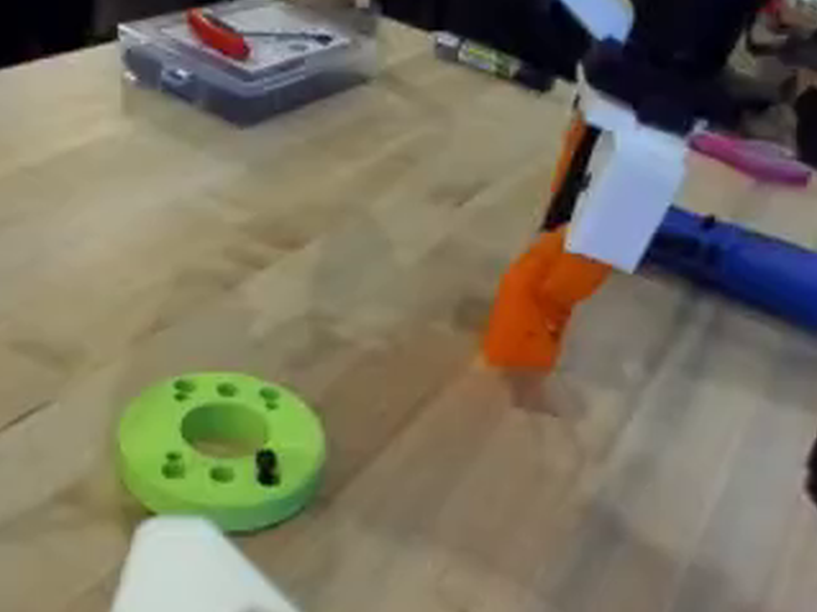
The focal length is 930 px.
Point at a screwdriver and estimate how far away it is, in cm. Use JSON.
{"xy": [772, 275], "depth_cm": 60.3}
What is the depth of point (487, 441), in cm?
46.5
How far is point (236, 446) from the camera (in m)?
0.424
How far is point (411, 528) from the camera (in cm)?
40.6
